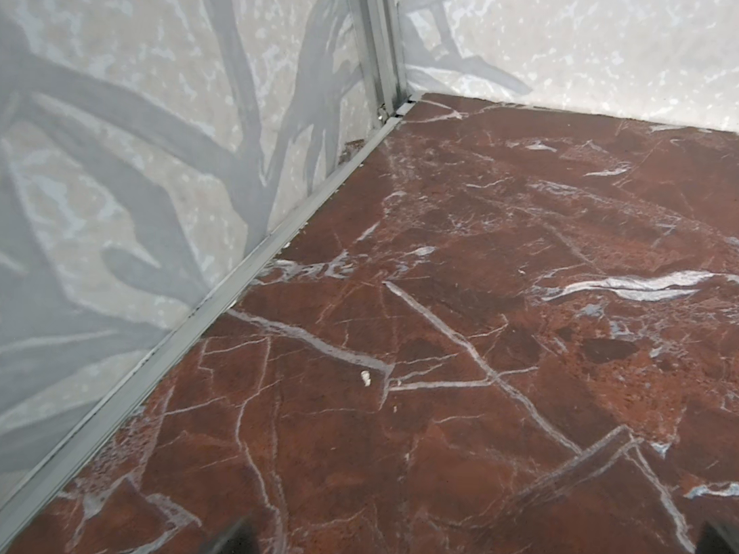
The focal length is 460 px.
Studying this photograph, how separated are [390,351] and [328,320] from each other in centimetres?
4.2

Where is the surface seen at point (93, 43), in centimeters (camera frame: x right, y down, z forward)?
(-13.7, -11.3, 28.4)

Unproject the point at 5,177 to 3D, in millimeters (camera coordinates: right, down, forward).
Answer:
(-165, -43, 264)

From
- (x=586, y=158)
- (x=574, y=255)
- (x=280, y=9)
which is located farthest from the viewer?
(x=280, y=9)

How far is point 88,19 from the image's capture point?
27.9cm

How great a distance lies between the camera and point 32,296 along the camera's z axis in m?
0.282

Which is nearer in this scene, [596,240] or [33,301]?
[596,240]

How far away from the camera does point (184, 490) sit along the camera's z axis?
21.2cm

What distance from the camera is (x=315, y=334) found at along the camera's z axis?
0.256m

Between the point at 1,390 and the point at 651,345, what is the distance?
0.329m

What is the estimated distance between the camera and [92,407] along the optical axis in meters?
0.318

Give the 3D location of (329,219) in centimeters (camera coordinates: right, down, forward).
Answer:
(-2.3, -3.6, 32.7)

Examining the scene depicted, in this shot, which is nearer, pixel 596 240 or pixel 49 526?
pixel 49 526

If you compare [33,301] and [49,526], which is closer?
[49,526]

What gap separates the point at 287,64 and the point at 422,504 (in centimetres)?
33.4

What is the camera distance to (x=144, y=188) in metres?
0.320

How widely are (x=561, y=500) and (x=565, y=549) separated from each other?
1.7cm

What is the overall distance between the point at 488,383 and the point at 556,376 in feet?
0.109

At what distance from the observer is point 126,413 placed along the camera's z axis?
24.7 centimetres

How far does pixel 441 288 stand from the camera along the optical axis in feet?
0.855

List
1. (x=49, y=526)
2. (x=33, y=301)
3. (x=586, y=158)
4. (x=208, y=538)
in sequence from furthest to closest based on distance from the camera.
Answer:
1. (x=586, y=158)
2. (x=33, y=301)
3. (x=49, y=526)
4. (x=208, y=538)

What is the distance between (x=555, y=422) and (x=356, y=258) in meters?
0.153

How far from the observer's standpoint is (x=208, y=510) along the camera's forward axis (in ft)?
0.666
